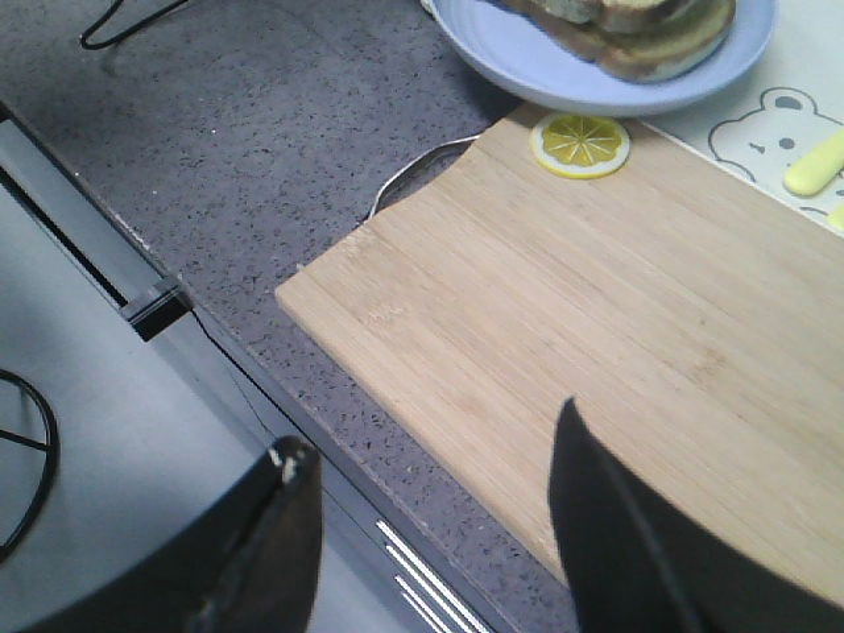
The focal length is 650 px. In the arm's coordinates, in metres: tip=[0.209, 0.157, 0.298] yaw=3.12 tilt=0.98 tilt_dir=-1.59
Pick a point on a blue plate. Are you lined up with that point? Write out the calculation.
Blue plate: pixel (499, 42)
Spot straight below the gripper: below the picture
Error right in the picture ≈ 0.052 m
Error up in the picture ≈ 0.355 m
Picture right, in the arm's axes = (cos(yaw), sin(yaw)) = (cos(3.12), sin(3.12)) = (-1.000, 0.022)
Picture up, in the arm's axes = (-sin(yaw), cos(yaw)) = (-0.022, -1.000)
Move = error right · picture right + error up · picture up = 0.052 · (-1.000, 0.022) + 0.355 · (-0.022, -1.000) = (-0.060, -0.354) m
New position = tip + move = (0.209, 0.157) + (-0.060, -0.354) = (0.149, -0.197) m
Distance to move = √((-0.060)² + (-0.354)²) = 0.359 m
Lined up (within 0.02 m)? 0.359 ≥ 0.02, so no
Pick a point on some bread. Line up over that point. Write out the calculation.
Bread: pixel (666, 46)
Spot straight below the gripper: below the picture
Error right in the picture ≈ 0.149 m
Error up in the picture ≈ 0.315 m
Picture right, in the arm's axes = (cos(yaw), sin(yaw)) = (cos(3.12), sin(3.12)) = (-1.000, 0.022)
Picture up, in the arm's axes = (-sin(yaw), cos(yaw)) = (-0.022, -1.000)
Move = error right · picture right + error up · picture up = 0.149 · (-1.000, 0.022) + 0.315 · (-0.022, -1.000) = (-0.156, -0.312) m
New position = tip + move = (0.209, 0.157) + (-0.156, -0.312) = (0.053, -0.155) m
Distance to move = √((-0.156)² + (-0.312)²) = 0.349 m
Lined up already (within 0.02 m)? 0.349 ≥ 0.02, so no
